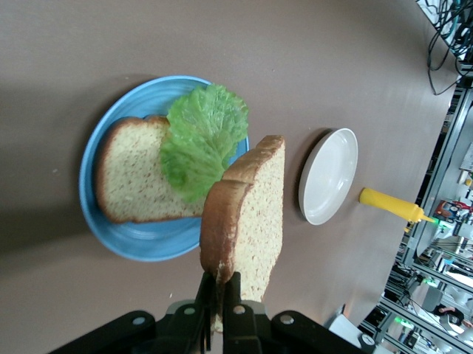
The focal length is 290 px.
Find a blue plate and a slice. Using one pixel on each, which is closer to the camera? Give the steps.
Blue plate: at (151, 241), depth ≈ 31.4 cm
Slice: at (134, 192), depth ≈ 27.2 cm
Depths: 27.2 < 31.4
Closer to the camera: slice
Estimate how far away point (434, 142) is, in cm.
128.9
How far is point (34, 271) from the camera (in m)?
0.253
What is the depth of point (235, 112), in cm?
30.1
